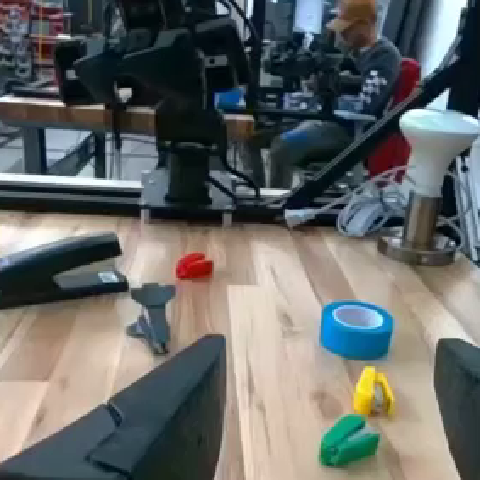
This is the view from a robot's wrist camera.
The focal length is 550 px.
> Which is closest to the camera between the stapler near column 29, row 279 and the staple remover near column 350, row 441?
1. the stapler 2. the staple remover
2
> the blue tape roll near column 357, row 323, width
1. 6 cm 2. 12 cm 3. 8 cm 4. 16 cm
1
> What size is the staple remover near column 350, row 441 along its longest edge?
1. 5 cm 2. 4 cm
2
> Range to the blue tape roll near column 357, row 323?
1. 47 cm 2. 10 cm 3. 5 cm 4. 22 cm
1
